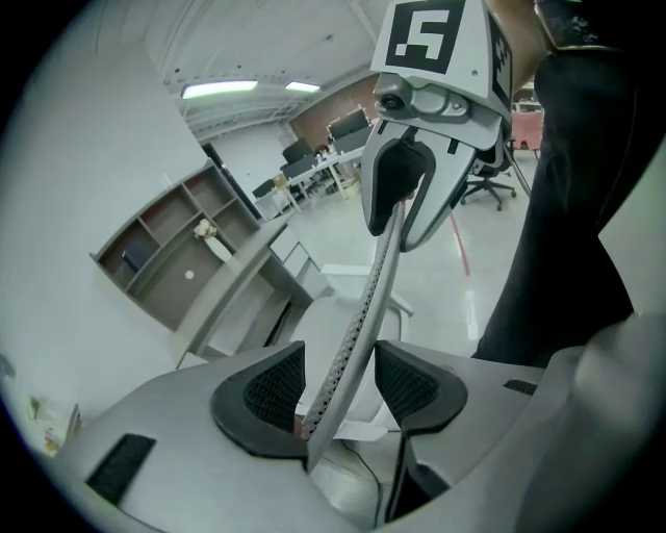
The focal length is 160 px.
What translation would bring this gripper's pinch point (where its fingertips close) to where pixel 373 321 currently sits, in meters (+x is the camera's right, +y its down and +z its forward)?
(0.015, -0.019, -0.016)

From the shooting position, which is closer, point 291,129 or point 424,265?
point 424,265

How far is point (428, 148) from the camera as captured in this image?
0.308 feet

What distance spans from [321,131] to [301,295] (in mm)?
5395

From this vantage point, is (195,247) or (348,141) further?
(348,141)

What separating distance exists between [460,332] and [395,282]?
54.3cm

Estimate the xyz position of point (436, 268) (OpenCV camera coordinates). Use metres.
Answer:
(0.710, 0.010, 1.015)

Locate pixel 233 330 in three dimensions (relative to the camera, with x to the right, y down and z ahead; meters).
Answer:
(-0.700, 0.434, 0.916)

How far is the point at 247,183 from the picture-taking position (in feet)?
11.27

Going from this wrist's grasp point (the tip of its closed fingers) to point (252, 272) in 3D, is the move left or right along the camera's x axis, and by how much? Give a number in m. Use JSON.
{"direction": "left", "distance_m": 0.429}

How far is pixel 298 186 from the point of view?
368.4 centimetres

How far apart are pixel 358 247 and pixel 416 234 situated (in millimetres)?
1546

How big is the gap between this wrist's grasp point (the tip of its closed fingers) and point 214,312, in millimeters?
703

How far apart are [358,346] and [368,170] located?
155 mm

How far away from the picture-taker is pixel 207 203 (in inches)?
33.14

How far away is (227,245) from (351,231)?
140.0cm

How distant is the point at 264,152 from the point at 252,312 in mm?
4793

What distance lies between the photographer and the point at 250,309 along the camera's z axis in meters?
1.03

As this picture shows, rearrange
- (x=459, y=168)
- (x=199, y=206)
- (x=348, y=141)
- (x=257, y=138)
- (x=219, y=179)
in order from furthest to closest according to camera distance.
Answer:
1. (x=257, y=138)
2. (x=348, y=141)
3. (x=219, y=179)
4. (x=199, y=206)
5. (x=459, y=168)

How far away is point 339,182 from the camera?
262.3 cm

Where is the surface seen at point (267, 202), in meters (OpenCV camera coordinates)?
(-1.858, -1.739, 3.889)

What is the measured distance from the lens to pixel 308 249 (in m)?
2.08

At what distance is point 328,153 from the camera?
2432mm

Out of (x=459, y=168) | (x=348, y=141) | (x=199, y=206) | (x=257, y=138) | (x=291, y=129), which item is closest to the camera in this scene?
(x=459, y=168)

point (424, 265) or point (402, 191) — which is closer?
point (402, 191)

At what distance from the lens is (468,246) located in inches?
38.92

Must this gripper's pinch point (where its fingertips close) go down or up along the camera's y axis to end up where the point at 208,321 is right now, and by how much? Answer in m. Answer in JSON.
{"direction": "down", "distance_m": 0.173}
